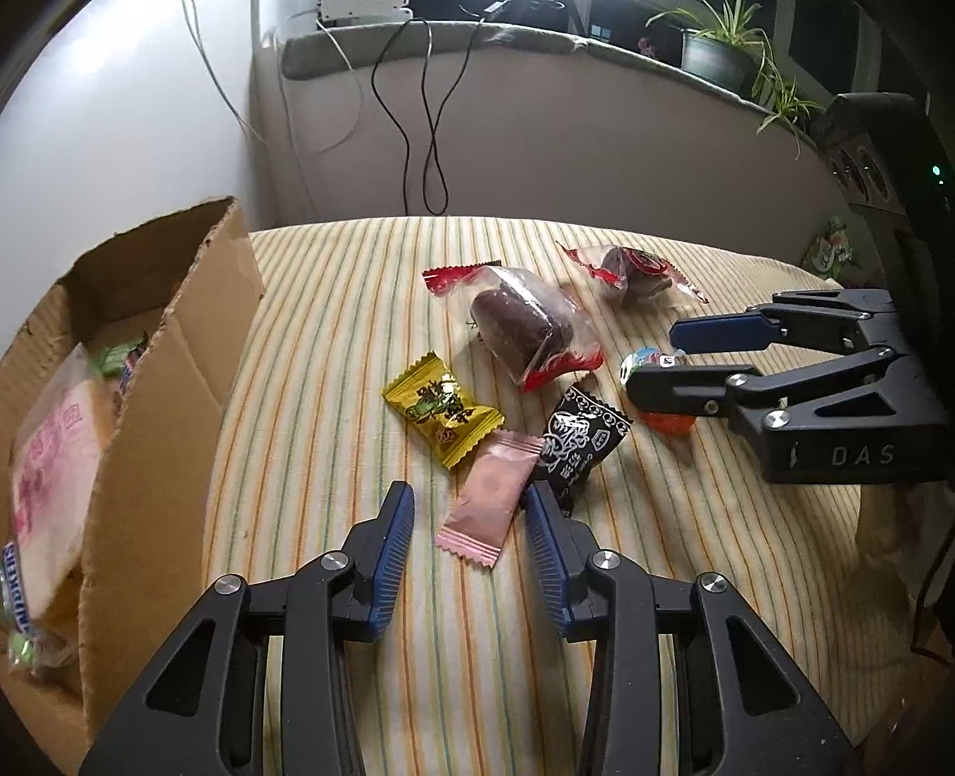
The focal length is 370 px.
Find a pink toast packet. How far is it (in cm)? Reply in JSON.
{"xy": [476, 526], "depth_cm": 11.6}
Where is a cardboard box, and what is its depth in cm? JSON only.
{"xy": [190, 302], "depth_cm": 10.2}
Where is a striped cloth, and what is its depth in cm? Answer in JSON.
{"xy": [472, 683], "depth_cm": 8.5}
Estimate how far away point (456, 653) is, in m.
0.091
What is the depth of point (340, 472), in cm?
12.7
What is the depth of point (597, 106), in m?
0.395
